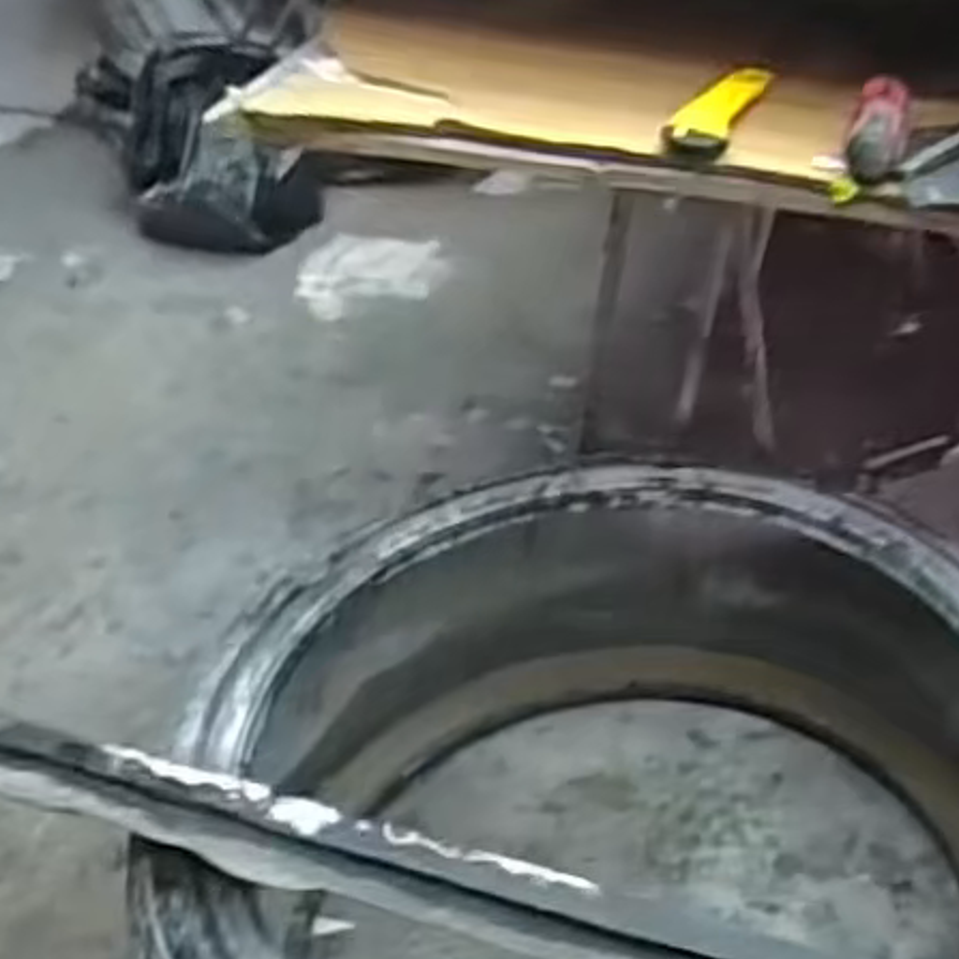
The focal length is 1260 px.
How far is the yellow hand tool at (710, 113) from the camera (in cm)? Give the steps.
Edges: (745, 66), (680, 158)
Actual span parallel to the image plane ~ 6.6 cm
Apparent span = sqrt((745 - 680)**2 + (158 - 66)**2) = 113 px
Depth = focal length * actual span / apparent span = 1260 * 6.6 / 113 = 73.6 cm
